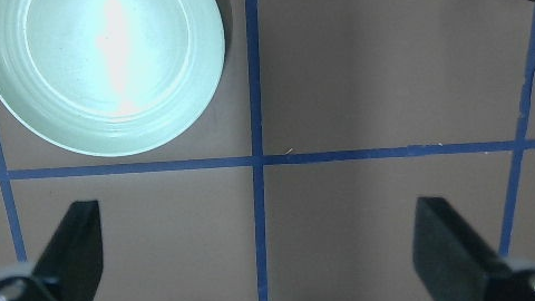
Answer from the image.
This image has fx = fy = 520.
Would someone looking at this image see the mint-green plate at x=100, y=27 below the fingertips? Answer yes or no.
No.

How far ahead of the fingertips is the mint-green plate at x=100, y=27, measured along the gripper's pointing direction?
Around 28.1 cm.

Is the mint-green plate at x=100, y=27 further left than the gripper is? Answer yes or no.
Yes.

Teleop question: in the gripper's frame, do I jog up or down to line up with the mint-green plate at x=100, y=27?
Up.

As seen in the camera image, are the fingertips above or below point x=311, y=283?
Above.

